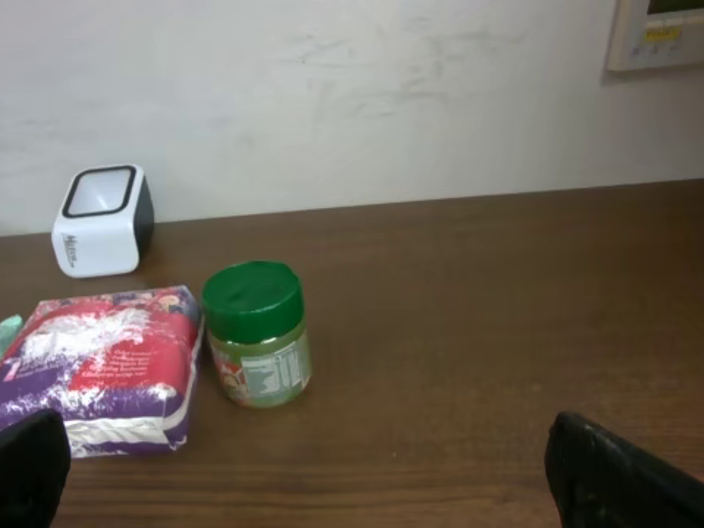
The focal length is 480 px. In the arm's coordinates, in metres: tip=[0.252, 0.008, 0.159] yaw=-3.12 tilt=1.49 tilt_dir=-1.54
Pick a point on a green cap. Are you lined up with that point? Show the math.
Green cap: pixel (253, 294)
Where the gripper would land if lowered vertically: below the picture
Offset right in the picture ≈ -0.043 m
Offset up in the picture ≈ 0.193 m
Picture right, in the arm's axes = (cos(yaw), sin(yaw)) = (cos(-3.12), sin(-3.12)) = (-1.000, -0.022)
Picture up, in the arm's axes = (-sin(yaw), cos(yaw)) = (0.022, -1.000)
Move = offset right × picture right + offset up × picture up = -0.043 × (-1.000, -0.022) + 0.193 × (0.022, -1.000) = (0.047, -0.192) m
New position = tip + move = (0.252, 0.008) + (0.047, -0.192) = (0.299, -0.184) m
Length of the move = √(0.047² + (-0.192)²) = 0.198 m
Lined up (within 0.02 m)? 0.198 ≥ 0.02, so no
